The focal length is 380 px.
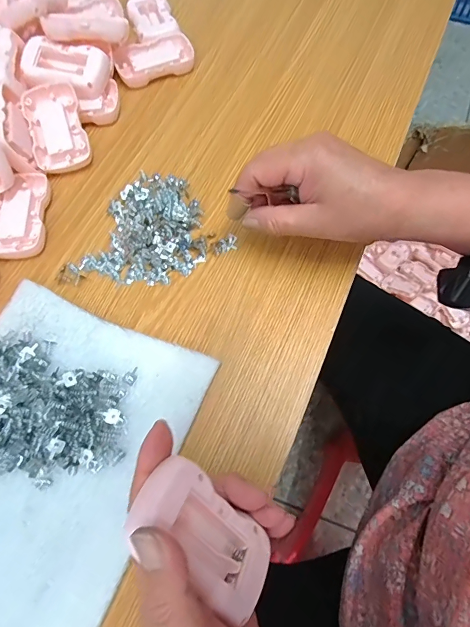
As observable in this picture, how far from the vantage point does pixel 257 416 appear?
28.4cm

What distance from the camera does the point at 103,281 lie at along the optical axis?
33.4 centimetres

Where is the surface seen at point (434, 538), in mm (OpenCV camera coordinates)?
(142, 160, 268)

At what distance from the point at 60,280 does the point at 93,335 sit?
0.068 meters

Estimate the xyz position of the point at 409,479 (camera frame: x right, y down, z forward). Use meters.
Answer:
(0.150, 0.142, 0.325)

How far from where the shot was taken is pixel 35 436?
261 millimetres

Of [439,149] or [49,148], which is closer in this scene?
[49,148]

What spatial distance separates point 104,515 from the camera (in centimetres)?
25.3

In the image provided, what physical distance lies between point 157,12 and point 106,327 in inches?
16.93

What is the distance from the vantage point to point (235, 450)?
273 mm

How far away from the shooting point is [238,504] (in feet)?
0.725

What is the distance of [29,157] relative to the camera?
1.213ft

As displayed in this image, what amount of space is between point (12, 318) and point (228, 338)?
181mm

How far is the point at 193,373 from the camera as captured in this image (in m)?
0.290

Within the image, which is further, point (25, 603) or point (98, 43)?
point (98, 43)

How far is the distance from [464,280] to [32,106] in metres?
0.436

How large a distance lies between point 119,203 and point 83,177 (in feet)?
0.214

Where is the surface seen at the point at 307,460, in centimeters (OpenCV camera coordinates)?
(18.6, 37.8, 96.9)

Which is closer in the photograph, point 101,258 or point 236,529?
point 236,529

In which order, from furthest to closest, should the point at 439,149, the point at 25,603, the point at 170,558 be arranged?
1. the point at 439,149
2. the point at 25,603
3. the point at 170,558

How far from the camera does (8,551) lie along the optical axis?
250 mm

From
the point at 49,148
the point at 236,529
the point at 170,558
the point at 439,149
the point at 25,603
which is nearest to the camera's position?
the point at 170,558

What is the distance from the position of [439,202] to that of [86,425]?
0.289 m
